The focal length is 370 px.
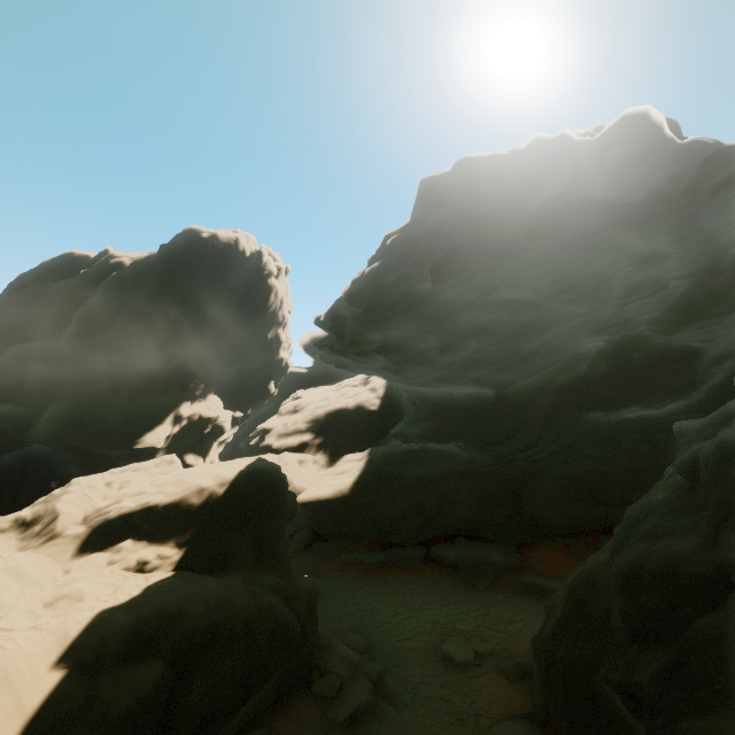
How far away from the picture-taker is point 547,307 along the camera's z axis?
631 inches

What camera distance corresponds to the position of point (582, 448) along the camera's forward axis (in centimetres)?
2214

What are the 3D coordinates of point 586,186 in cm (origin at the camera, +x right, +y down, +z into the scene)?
(742, -613, 1246)

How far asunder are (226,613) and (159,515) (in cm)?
478

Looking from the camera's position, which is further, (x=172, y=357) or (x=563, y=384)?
(x=172, y=357)

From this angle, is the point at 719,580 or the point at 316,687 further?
the point at 316,687

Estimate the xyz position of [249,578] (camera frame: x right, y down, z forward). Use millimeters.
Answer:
(-3481, 6232, 10867)

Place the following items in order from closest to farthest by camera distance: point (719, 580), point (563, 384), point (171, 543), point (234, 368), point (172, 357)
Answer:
point (719, 580)
point (171, 543)
point (563, 384)
point (172, 357)
point (234, 368)

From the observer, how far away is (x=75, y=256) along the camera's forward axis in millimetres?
50000

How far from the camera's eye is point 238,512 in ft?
41.8

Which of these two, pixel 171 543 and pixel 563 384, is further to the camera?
pixel 563 384

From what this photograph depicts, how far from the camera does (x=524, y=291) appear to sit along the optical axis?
14.9 metres

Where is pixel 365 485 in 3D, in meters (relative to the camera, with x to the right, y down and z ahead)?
(-0.12, 8.48, 26.47)

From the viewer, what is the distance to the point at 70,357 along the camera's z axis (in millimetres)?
34500

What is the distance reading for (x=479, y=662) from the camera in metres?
13.4

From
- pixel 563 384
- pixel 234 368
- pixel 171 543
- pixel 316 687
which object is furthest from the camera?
pixel 234 368

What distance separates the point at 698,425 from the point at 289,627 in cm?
1251

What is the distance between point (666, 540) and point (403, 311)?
30.4 ft

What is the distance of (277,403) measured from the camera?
6391cm

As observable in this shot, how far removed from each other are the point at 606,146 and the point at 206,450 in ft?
122

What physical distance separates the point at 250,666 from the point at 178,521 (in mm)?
5388

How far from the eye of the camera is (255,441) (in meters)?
42.0

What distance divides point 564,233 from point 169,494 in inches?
648
